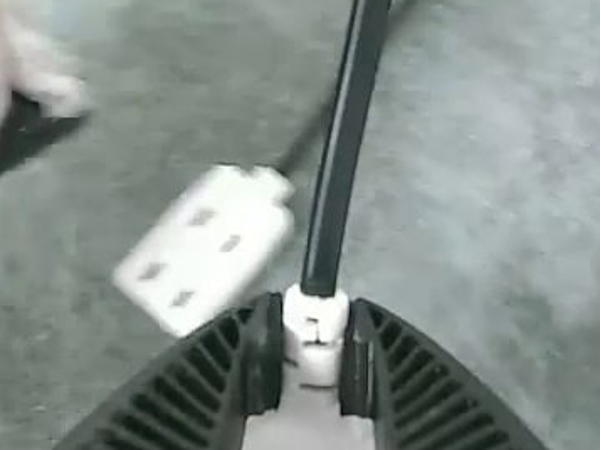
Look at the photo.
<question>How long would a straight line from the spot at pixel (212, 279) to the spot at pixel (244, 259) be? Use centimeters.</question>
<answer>1.2 cm</answer>
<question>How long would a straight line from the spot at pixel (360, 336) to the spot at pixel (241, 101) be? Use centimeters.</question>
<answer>15.9 cm</answer>
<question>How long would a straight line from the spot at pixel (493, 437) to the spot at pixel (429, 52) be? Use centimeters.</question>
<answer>19.0 cm</answer>
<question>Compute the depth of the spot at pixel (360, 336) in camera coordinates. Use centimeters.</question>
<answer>11.9 cm</answer>
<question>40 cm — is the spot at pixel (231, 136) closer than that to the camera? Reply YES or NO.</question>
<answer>YES</answer>
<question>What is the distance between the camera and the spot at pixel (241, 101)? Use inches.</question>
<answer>10.4 in</answer>
